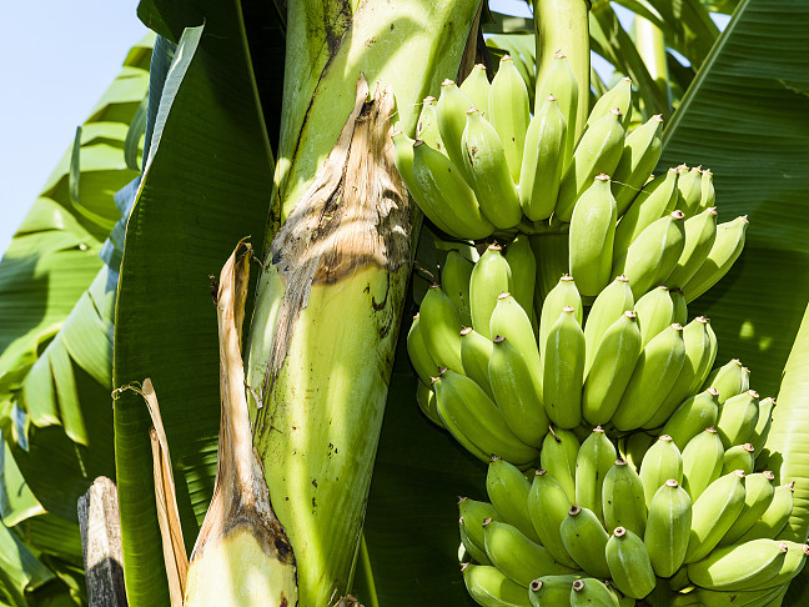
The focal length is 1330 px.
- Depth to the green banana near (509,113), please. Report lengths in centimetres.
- 126.7 centimetres.
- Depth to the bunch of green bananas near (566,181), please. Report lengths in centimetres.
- 126.7 centimetres.
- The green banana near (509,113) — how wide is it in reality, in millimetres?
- 38 millimetres.
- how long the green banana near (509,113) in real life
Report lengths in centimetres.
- 12.1 centimetres.
